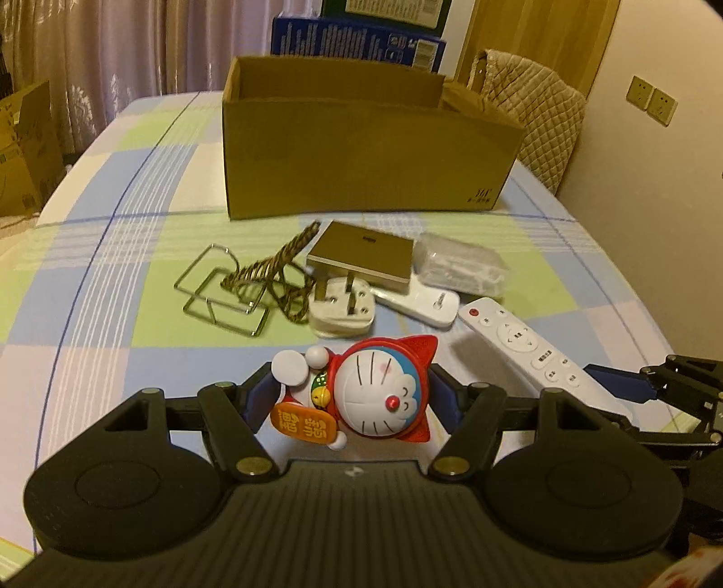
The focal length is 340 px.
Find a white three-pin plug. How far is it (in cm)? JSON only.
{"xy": [341, 307], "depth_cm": 25.1}
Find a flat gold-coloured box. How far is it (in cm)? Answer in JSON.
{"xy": [362, 253], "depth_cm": 29.6}
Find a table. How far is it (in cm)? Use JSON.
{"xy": [113, 271], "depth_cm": 25.8}
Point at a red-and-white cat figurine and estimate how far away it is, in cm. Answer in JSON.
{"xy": [362, 393], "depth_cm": 12.3}
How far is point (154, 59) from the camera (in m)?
1.035
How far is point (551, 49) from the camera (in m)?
0.634
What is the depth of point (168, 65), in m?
1.041
